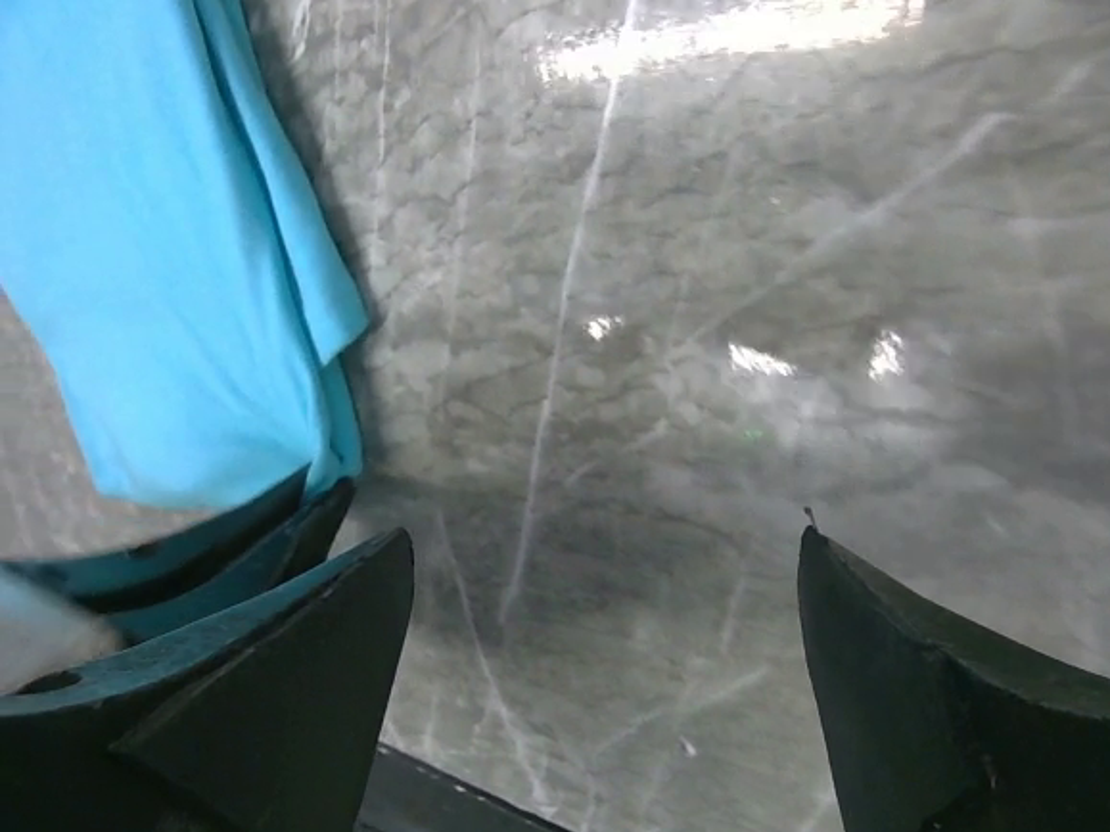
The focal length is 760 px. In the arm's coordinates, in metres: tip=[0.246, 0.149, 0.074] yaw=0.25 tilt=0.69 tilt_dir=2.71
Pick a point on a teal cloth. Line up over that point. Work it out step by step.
Teal cloth: at (181, 286)
Going straight down, the gripper lands at: (744, 435)
Error right in the image ≈ -0.215 m
Error up in the image ≈ 0.017 m
Image right, in the arm's axes = (cos(yaw), sin(yaw)) = (cos(0.25), sin(0.25)) = (0.969, 0.247)
Image up, in the arm's axes = (-sin(yaw), cos(yaw)) = (-0.247, 0.969)
Move = error right * image right + error up * image up = -0.215 * (0.969, 0.247) + 0.017 * (-0.247, 0.969) = (-0.213, -0.037) m
Goal = tip + move = (0.246, 0.149) + (-0.213, -0.037) = (0.033, 0.112) m
Length of the move = sqrt((-0.213)^2 + (-0.037)^2) = 0.216 m
Already lined up (within 0.02 m)? 0.216 >= 0.02, so no
